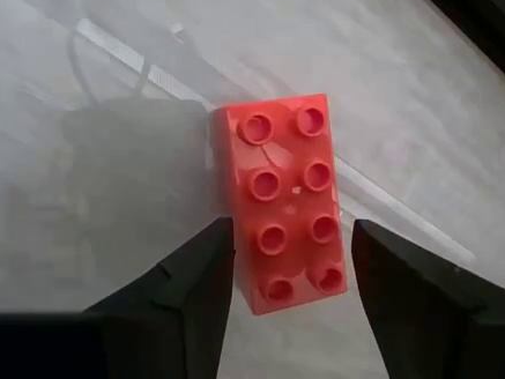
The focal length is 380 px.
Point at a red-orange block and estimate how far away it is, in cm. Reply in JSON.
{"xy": [272, 134], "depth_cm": 10.3}
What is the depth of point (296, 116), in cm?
10.5
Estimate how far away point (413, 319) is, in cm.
7.4
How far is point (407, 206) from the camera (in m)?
0.15
